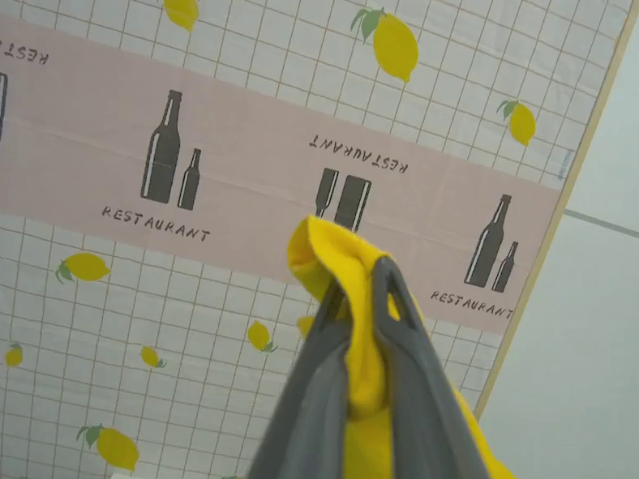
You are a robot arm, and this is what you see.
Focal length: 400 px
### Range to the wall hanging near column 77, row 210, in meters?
Approximately 0.655 meters

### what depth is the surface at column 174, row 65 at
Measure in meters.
Approximately 0.612 meters

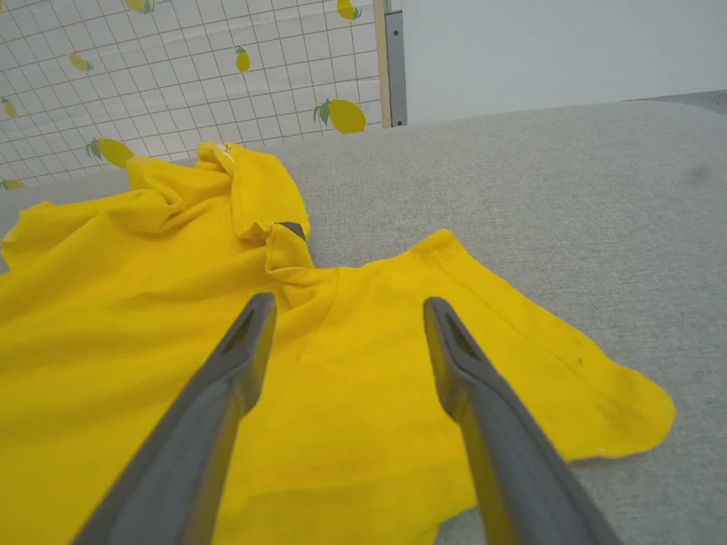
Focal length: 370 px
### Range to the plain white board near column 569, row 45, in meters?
Approximately 0.936 meters

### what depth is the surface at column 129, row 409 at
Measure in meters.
Approximately 0.170 meters

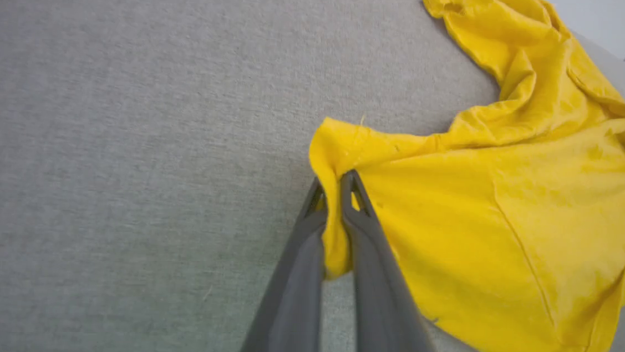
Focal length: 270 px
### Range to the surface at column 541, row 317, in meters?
Approximately 0.142 meters

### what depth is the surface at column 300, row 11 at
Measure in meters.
Approximately 0.182 meters

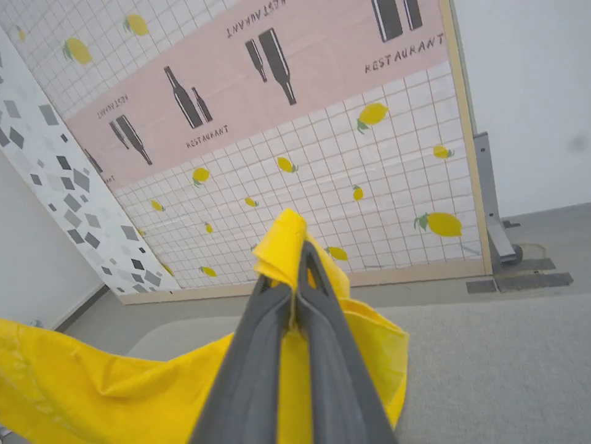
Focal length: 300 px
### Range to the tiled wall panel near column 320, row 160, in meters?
Approximately 0.857 meters

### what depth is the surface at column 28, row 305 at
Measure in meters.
Approximately 1.557 meters

